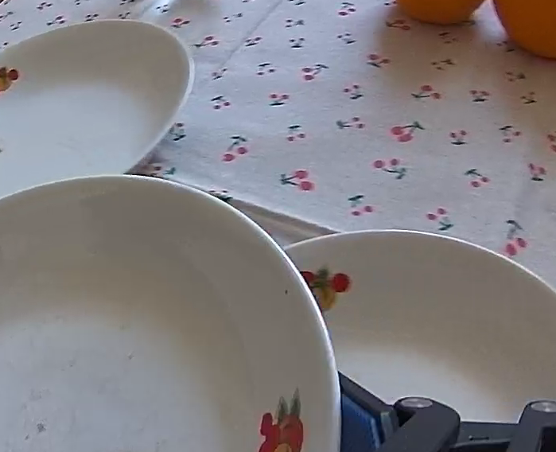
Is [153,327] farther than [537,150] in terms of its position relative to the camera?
No

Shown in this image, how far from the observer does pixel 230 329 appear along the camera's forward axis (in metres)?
0.148

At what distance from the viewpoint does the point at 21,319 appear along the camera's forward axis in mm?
165

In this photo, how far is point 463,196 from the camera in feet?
0.916

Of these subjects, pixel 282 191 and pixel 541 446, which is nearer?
pixel 541 446

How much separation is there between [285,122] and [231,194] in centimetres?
5.9

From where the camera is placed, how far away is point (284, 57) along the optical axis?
36.7 cm

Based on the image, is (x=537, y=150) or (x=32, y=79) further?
(x=32, y=79)

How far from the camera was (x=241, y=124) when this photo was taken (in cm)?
32.9

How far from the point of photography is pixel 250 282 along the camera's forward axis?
14.4cm

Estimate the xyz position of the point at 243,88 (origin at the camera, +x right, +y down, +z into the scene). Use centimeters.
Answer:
(-1.9, -8.2, 35.1)

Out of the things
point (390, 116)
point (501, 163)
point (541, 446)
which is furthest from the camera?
point (390, 116)

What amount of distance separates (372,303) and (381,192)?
0.247 ft

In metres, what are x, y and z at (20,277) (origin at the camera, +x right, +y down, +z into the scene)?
(-0.077, 0.016, 0.167)

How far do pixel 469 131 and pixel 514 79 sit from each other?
6.1 cm

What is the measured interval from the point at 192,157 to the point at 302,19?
147 millimetres

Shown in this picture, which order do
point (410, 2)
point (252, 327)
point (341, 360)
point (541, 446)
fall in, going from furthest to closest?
point (410, 2), point (341, 360), point (252, 327), point (541, 446)

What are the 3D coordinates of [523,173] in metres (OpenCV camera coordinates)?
(0.126, -0.026, 0.282)

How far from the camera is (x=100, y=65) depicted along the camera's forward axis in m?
0.369

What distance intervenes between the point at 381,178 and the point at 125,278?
0.534ft

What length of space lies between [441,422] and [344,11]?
0.353m

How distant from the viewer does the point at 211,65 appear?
0.371 meters

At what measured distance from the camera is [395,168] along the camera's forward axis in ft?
0.970
